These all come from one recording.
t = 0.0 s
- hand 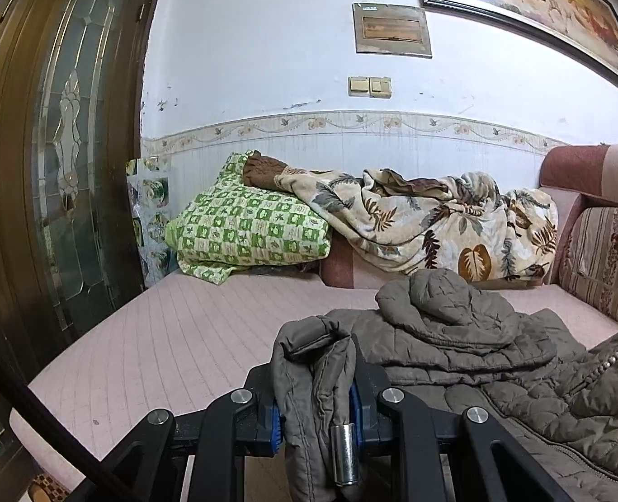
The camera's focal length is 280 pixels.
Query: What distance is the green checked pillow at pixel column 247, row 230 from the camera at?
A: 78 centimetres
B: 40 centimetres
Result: A
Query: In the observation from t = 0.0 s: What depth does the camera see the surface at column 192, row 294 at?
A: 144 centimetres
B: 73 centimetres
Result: B
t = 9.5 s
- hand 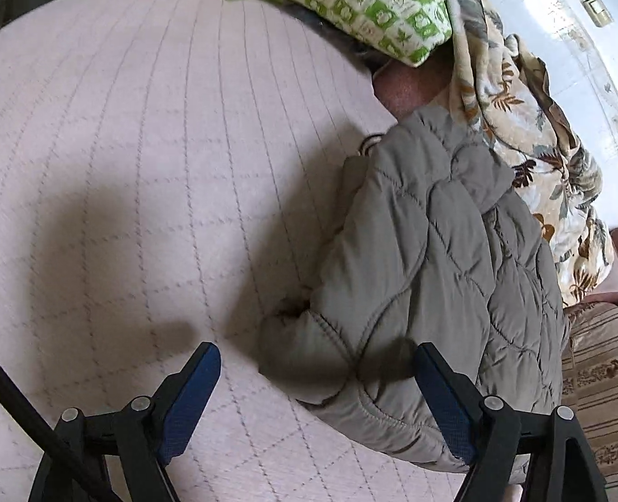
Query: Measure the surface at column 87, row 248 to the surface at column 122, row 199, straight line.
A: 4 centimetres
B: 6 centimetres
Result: A
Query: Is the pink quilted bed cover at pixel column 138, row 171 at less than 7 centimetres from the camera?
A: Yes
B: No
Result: B
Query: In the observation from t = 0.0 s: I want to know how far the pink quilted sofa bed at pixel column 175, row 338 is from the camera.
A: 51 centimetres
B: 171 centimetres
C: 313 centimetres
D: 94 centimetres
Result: A
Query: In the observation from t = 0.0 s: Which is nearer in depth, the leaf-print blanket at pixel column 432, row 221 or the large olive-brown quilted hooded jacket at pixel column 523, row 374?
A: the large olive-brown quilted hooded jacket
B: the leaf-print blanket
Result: A
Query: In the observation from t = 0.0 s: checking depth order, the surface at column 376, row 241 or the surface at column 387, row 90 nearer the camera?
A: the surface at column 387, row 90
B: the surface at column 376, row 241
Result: B
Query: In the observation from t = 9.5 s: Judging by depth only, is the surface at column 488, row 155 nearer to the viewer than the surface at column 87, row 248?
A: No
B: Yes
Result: A
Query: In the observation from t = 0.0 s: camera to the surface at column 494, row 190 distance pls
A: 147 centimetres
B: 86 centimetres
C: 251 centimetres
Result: B
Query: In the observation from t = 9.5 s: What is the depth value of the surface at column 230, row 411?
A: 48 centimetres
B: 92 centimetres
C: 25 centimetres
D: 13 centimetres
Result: D
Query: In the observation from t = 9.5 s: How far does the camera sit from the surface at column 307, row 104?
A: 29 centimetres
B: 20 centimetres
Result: A
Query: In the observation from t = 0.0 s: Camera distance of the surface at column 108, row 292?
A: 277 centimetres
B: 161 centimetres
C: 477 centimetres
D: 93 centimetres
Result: D
